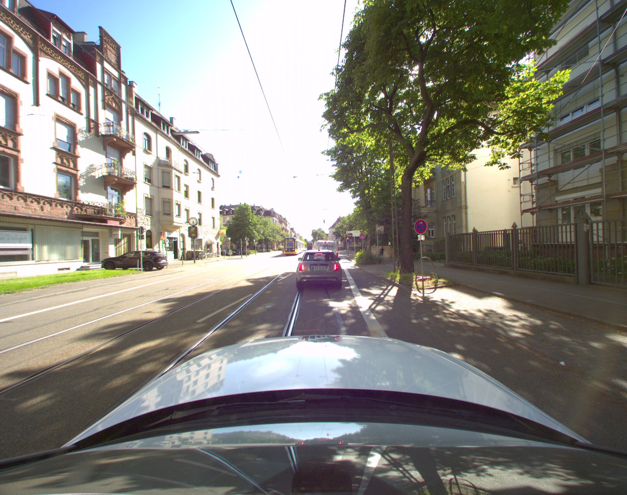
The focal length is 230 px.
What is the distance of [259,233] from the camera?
225 feet

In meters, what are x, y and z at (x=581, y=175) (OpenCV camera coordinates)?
(14.21, -3.79, 12.65)

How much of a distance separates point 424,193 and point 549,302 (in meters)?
26.9

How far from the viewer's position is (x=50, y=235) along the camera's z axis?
51.5ft

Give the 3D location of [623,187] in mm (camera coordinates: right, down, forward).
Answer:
(14060, -2674, 10775)

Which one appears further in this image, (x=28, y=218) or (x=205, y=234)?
(x=205, y=234)

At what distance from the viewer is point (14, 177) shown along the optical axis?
46.1 feet

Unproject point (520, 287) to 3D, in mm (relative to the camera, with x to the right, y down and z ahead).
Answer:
(6320, 1293, 7333)

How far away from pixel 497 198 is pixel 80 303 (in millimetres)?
29540

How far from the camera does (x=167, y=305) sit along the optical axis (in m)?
6.60

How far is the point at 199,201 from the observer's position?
37248mm

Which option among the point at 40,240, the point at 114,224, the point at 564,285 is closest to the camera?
the point at 564,285

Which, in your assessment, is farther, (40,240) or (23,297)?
(40,240)

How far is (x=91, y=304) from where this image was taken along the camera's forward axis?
6990mm

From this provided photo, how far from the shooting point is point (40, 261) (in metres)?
15.1

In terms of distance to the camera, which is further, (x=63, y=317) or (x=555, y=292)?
(x=555, y=292)

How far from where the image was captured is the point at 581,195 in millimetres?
12603

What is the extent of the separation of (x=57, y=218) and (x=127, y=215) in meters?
6.16

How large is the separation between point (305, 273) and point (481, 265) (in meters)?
9.44

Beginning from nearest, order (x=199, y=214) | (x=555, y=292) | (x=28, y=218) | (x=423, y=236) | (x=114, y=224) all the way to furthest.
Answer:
1. (x=555, y=292)
2. (x=28, y=218)
3. (x=114, y=224)
4. (x=423, y=236)
5. (x=199, y=214)

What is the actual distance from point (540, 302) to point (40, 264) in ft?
82.1

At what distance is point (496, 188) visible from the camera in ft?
73.6

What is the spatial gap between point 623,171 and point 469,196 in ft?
38.3
